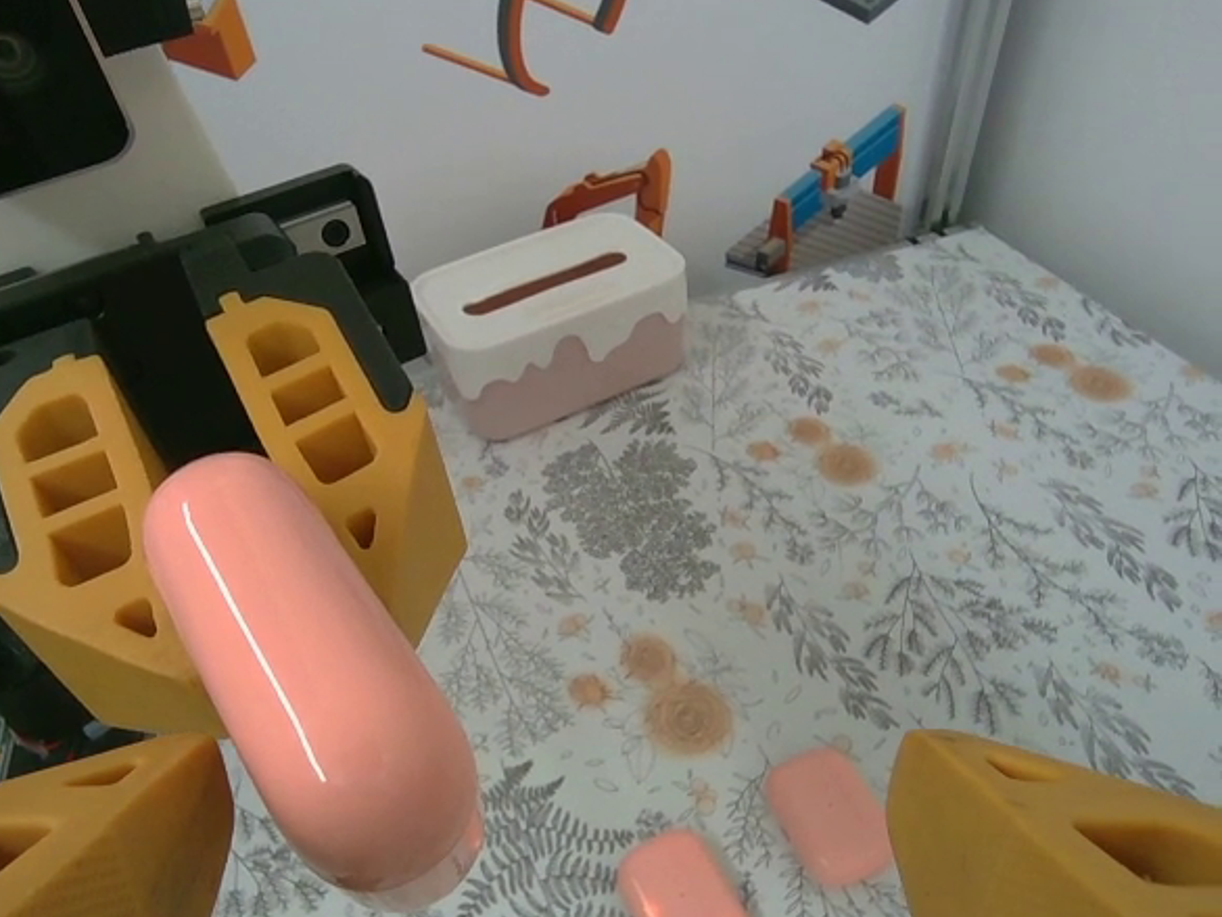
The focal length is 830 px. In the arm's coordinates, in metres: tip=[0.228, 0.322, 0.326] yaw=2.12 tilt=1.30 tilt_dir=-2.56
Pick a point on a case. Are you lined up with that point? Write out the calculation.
Case: at (303, 688)
Spot straight below the gripper: below the image
Gap right in the image ≈ -0.024 m
Gap up in the image ≈ 0.001 m
Image right, in the arm's axes = (cos(yaw), sin(yaw)) = (cos(2.12), sin(2.12)) = (-0.522, 0.853)
Image up, in the arm's axes = (-sin(yaw), cos(yaw)) = (-0.853, -0.522)
Move = gap right · image right + gap up · image up = -0.024 · (-0.522, 0.853) + 0.001 · (-0.853, -0.522) = (0.012, -0.021) m
Target = tip + move = (0.228, 0.322) + (0.012, -0.021) = (0.240, 0.301) m
Distance to move = √(0.012² + (-0.021)²) = 0.024 m
Lined up (within 0.02 m)? 0.024 ≥ 0.02, so no
